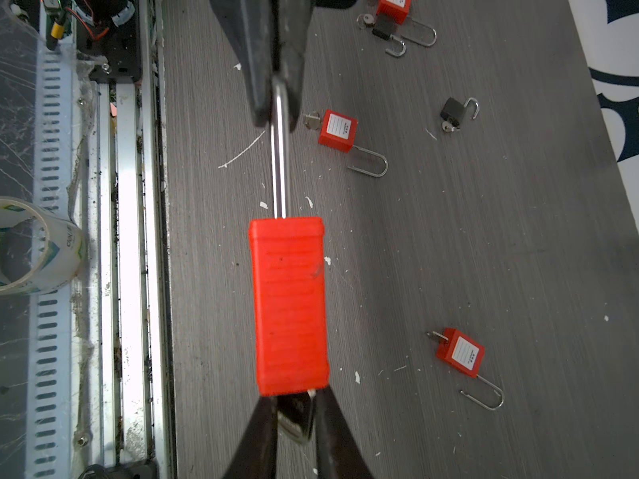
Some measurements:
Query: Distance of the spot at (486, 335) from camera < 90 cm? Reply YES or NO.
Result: YES
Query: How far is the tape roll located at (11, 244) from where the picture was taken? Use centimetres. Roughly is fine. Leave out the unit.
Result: 26
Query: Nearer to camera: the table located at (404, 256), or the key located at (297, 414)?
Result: key
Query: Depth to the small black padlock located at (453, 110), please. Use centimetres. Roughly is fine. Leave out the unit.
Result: 42
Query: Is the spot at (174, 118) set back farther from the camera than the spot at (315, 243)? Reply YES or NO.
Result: YES
